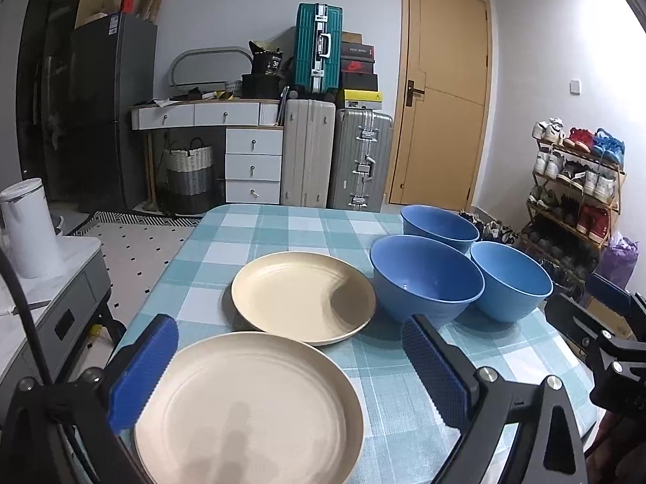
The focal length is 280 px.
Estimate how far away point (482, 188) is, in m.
2.126
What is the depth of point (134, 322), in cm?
31.1
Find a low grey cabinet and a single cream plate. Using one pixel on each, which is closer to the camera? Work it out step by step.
Low grey cabinet: at (77, 305), depth ≈ 51.3 cm
Single cream plate: at (302, 297), depth ≈ 39.2 cm
Comparison: 39.2 < 51.3
Closer to the camera: single cream plate
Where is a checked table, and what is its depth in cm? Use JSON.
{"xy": [292, 226], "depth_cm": 61.6}
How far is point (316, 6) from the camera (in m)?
1.202
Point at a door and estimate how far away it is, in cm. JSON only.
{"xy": [439, 96], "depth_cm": 181.0}
